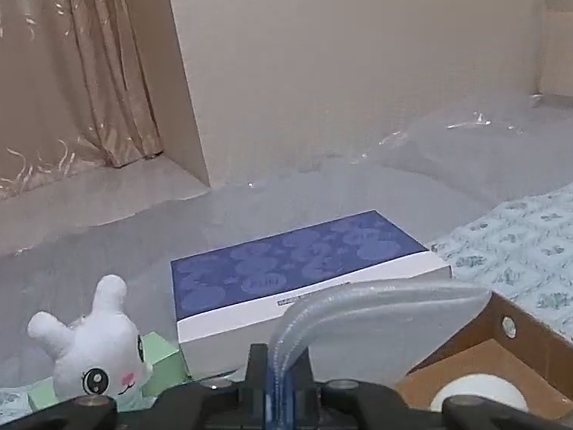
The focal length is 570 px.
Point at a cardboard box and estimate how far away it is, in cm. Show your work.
Position in the image: (230, 295)
Edge pixels: (177, 323), (438, 256)
Apparent span = √((438 - 177)² + (323 - 256)²) = 269 px
Actual span ≈ 35.6 cm
Distance = focal length × actual span / apparent span = 570 × 35.6 / 269 = 75.4 cm
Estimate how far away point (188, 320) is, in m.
0.711
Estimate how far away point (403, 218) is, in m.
1.027
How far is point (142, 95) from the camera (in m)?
2.010
